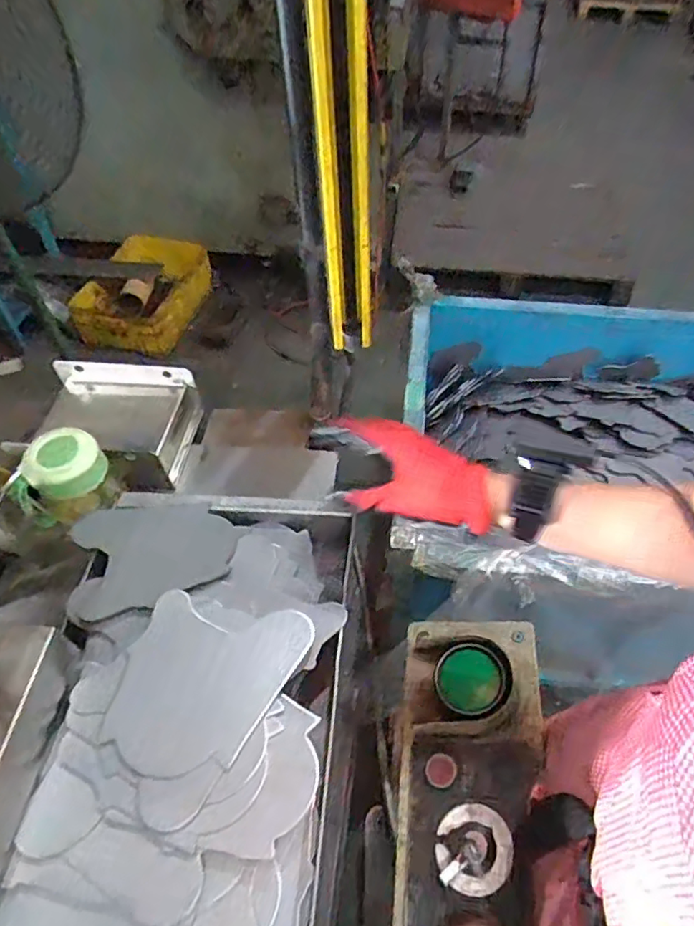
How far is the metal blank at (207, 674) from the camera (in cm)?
44.6
